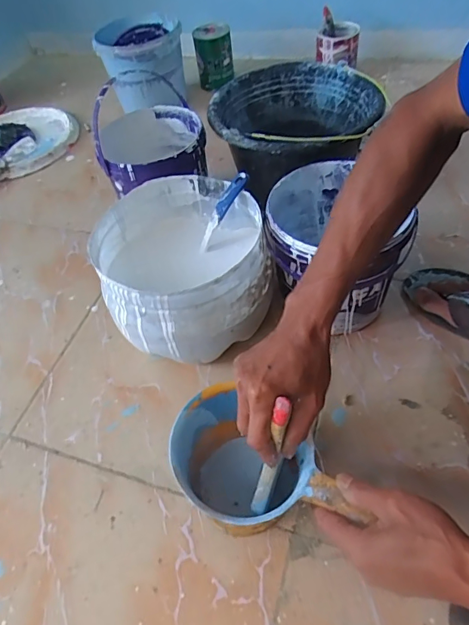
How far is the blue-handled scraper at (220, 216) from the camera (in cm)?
62.8
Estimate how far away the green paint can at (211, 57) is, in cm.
121.4
